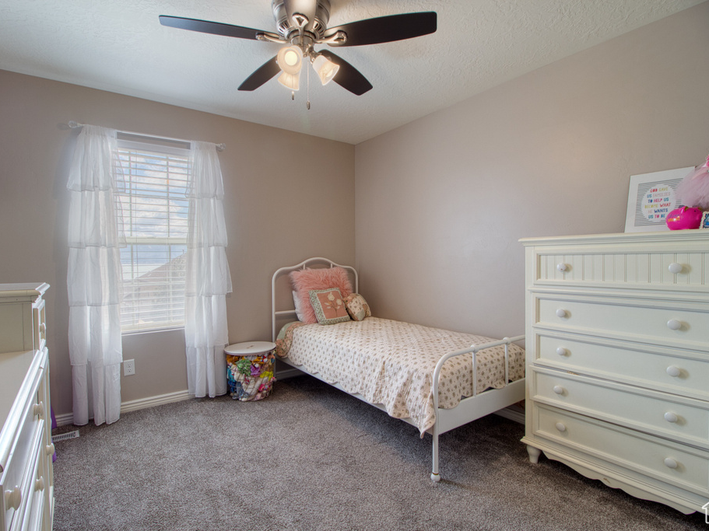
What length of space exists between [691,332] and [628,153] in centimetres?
112

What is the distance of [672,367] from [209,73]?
10.2 ft

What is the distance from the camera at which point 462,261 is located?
3135 mm

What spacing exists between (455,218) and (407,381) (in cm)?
160

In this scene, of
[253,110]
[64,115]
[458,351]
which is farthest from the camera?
[253,110]

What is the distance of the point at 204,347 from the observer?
3062 mm

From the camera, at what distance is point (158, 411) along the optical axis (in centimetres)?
285

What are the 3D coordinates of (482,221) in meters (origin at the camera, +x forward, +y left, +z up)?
(2.99, -1.01, 0.35)

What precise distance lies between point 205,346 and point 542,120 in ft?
10.1

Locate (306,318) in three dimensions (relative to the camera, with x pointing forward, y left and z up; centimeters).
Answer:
(345, 46, -49)

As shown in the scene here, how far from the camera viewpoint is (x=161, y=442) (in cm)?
238

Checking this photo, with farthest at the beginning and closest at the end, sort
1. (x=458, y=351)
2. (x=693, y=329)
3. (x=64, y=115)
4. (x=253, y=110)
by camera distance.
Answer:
(x=253, y=110)
(x=64, y=115)
(x=458, y=351)
(x=693, y=329)

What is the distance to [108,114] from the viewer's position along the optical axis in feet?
9.04

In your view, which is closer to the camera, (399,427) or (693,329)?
(693,329)

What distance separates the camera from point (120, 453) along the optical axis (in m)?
2.23

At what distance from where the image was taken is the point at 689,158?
2.04 metres

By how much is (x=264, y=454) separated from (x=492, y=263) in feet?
6.88

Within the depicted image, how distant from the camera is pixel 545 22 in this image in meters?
2.11

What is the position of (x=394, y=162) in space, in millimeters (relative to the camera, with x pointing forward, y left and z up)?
(3740, -398, 1034)

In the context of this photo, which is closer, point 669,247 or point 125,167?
point 669,247

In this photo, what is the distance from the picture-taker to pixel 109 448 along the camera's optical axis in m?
2.29

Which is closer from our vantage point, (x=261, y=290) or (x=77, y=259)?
(x=77, y=259)

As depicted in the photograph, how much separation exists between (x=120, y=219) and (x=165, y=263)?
48cm
